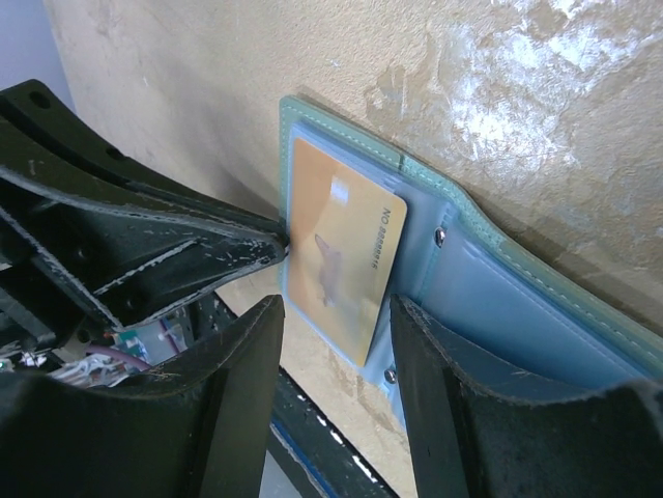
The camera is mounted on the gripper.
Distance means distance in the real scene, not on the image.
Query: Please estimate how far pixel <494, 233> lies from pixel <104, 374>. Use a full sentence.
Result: The real-world distance between pixel <494, 233> and pixel <104, 374> is approximately 29.2 inches.
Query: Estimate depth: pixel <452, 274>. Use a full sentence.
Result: From the lens, pixel <452, 274> is about 4.6 inches away.
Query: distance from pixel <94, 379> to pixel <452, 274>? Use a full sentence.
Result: Pixel <94, 379> and pixel <452, 274> are 28.4 inches apart.
